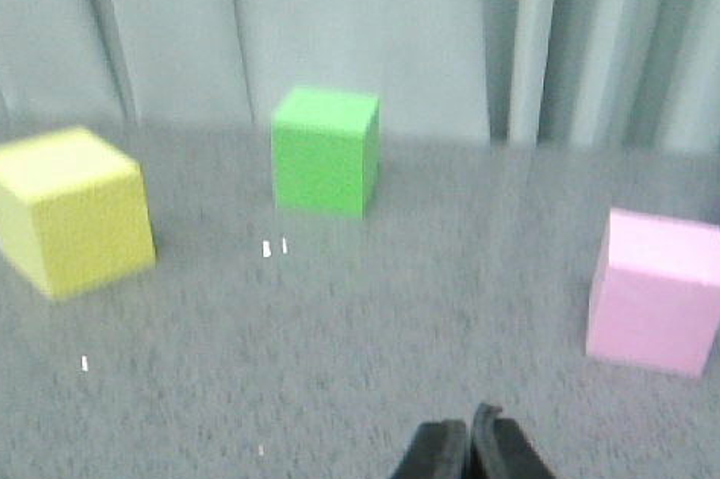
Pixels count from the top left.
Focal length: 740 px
From where the picture was taken, the green cube at pixel <321, 131> is about 18.9 inches away.
The range from the camera to the pink cube at pixel <659, 291> is 15.0 inches.
For the green cube at pixel <321, 131>, the width is 2.7 inches.
The estimated distance from the pink cube at pixel <659, 291> to the green cube at pixel <321, 131> is 9.4 inches.
